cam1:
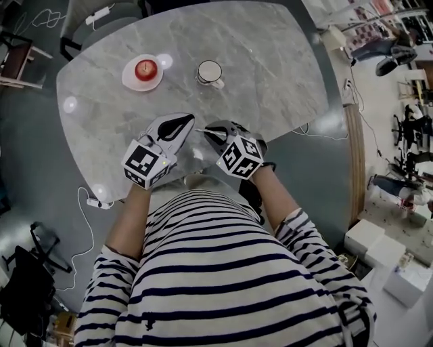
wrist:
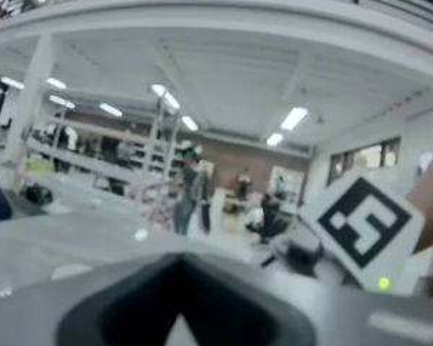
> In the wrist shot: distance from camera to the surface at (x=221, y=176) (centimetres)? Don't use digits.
six hundred thirty-nine centimetres
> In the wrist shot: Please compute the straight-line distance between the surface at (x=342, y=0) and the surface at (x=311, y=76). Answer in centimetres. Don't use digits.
one hundred fourteen centimetres
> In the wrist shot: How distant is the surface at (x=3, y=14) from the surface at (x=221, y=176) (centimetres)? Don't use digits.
seven hundred three centimetres
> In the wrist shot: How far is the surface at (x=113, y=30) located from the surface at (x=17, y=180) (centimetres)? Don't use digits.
two hundred forty-seven centimetres
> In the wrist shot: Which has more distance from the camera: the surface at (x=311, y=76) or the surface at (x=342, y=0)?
the surface at (x=311, y=76)
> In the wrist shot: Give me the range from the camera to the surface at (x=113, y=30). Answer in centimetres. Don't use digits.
one hundred ninety-nine centimetres
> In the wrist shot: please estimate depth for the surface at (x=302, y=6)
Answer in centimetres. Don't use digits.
one hundred sixty-four centimetres
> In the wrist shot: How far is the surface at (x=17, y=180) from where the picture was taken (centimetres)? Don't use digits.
two hundred twenty-seven centimetres
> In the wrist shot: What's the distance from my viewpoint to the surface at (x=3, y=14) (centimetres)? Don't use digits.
two hundred forty-eight centimetres
